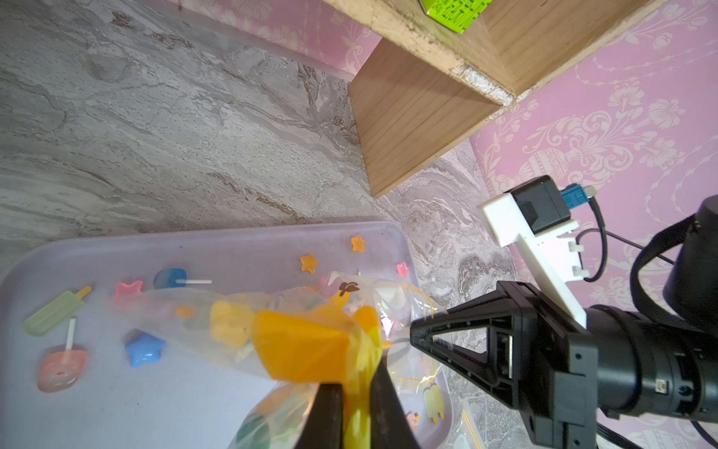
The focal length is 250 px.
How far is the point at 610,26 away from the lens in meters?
0.181

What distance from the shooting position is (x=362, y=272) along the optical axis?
12.96 inches

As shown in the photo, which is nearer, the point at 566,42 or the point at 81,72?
the point at 566,42

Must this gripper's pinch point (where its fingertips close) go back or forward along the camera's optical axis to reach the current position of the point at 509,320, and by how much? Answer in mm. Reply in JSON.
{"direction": "forward", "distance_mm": 77}

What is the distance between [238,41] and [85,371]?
0.365 m

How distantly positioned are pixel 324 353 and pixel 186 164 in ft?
0.836

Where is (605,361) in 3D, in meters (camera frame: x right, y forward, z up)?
(0.148, 0.149, -0.078)

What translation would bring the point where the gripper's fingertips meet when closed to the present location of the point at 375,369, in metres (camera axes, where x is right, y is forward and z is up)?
(0.006, -0.013, 0.005)

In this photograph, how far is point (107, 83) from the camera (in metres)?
0.236

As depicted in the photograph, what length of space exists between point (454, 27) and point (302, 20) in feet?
0.974

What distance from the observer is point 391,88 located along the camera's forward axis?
35.9cm

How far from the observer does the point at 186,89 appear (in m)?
0.278

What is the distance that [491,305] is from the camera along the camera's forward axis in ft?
0.607

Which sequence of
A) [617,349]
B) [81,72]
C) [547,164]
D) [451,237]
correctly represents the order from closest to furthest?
[617,349]
[81,72]
[451,237]
[547,164]

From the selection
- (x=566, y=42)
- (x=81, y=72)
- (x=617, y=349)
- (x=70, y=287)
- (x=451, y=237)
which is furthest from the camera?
(x=451, y=237)

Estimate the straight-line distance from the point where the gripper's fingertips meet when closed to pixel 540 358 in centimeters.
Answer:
13.1

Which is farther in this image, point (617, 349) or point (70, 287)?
point (70, 287)

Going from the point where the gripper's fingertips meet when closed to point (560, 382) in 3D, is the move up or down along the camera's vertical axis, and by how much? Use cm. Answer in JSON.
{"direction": "down", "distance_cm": 3.2}

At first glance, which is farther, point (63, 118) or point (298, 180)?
point (298, 180)

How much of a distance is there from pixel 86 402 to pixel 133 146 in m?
0.191

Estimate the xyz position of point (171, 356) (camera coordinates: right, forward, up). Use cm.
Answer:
(-14.5, 19.8, -10.0)

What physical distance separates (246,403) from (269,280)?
0.329ft

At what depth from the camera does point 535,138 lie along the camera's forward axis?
2.014ft

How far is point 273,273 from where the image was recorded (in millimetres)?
264

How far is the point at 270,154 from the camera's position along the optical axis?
312 mm

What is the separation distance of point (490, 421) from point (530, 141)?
1.887 ft

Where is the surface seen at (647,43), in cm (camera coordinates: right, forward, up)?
(54.2, 46.7, 30.8)
